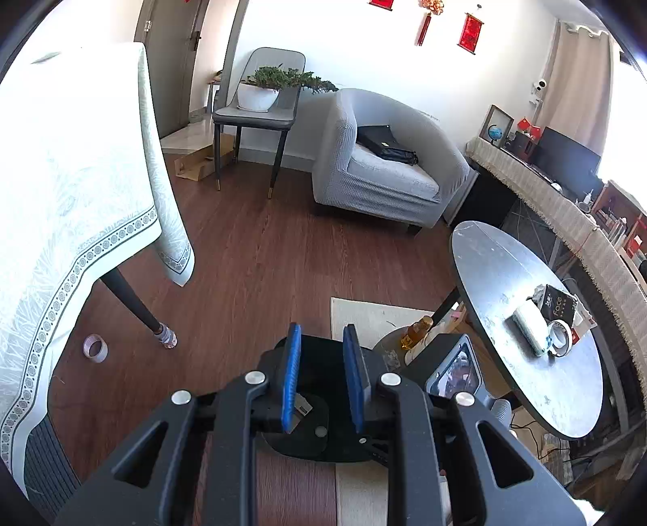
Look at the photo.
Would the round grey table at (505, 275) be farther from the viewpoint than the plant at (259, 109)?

no

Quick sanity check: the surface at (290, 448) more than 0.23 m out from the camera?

yes

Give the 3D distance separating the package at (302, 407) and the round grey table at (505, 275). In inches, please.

21.9 in

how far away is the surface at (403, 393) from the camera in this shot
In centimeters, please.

6.9 cm

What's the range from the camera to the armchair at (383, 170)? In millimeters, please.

1022 mm

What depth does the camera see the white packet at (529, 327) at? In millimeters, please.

224 mm

